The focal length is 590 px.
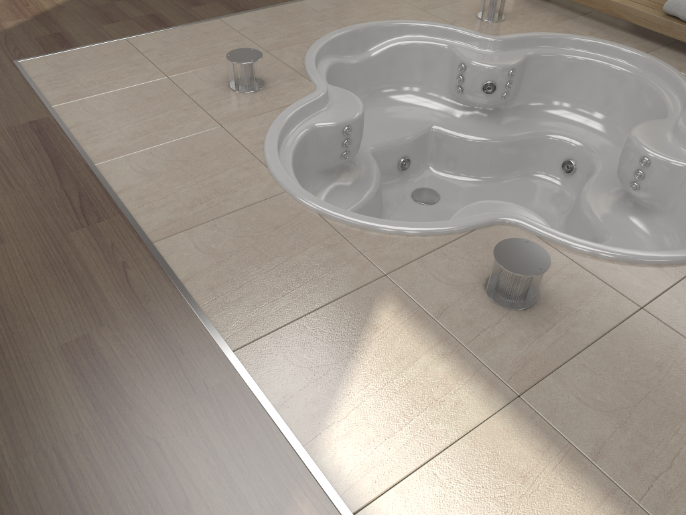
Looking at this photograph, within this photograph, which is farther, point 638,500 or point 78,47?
point 78,47

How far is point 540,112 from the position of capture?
319cm

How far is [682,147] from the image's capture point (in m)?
2.35

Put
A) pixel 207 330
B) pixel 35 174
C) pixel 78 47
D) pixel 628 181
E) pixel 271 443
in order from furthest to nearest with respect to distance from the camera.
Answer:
pixel 78 47
pixel 628 181
pixel 35 174
pixel 207 330
pixel 271 443

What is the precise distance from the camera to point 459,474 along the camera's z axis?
1.25m

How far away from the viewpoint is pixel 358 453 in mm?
1280

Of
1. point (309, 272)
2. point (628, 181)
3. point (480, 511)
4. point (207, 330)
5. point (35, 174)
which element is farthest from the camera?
point (628, 181)

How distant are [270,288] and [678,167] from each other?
1.69m

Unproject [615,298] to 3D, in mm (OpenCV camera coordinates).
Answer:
(758, 113, 1653)

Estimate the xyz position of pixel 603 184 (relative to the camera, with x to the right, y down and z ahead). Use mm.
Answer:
(1209, -338, 2759)

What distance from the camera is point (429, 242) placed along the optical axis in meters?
1.81

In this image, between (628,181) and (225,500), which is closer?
(225,500)

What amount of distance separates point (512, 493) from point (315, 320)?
0.63 m

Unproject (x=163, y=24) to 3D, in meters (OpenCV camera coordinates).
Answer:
(-0.91, -1.18, 3.01)

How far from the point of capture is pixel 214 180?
6.62 ft

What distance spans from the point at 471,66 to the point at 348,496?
7.61 ft

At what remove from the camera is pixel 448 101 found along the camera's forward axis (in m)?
3.20

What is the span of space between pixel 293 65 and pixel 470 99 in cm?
94

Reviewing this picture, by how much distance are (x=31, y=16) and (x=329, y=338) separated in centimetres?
262

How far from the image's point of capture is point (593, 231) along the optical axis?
8.42 feet

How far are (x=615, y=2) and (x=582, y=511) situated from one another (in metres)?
2.76

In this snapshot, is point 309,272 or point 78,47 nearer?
point 309,272

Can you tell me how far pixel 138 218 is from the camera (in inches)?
72.9
